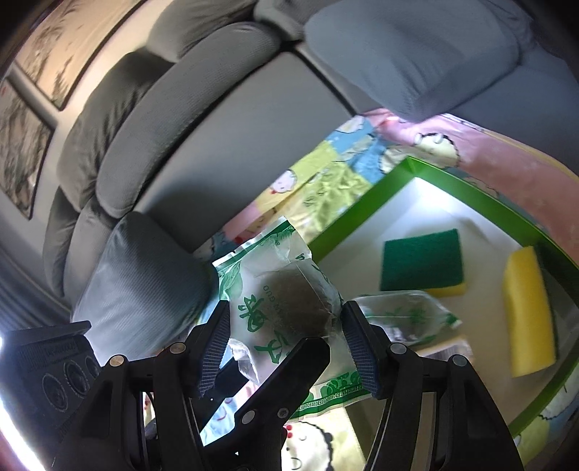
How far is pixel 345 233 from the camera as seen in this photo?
0.846ft

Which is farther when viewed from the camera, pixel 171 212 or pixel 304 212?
pixel 171 212

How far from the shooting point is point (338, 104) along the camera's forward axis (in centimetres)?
47.8

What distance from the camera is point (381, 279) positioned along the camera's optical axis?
213 mm

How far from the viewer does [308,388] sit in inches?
3.26

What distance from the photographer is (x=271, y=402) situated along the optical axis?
7.2 cm

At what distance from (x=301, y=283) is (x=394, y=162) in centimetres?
33.8

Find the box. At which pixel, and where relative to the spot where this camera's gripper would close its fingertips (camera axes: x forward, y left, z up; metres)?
(356, 205), offset (0.112, -0.077, 0.085)

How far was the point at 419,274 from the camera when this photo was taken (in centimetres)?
18.5

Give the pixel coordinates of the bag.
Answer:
(290, 290)

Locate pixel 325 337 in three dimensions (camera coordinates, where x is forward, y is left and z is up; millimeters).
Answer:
(108, -19, -46)

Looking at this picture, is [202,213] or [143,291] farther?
[202,213]

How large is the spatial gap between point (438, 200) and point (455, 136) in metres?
0.186

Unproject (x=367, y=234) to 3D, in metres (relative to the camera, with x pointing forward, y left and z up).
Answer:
(0.266, -0.100, 0.017)

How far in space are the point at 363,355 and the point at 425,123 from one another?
0.462 m

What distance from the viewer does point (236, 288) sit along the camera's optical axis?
11.9cm

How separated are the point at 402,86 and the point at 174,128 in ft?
1.705

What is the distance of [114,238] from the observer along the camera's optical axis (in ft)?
1.539

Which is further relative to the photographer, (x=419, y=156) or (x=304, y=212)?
(x=304, y=212)
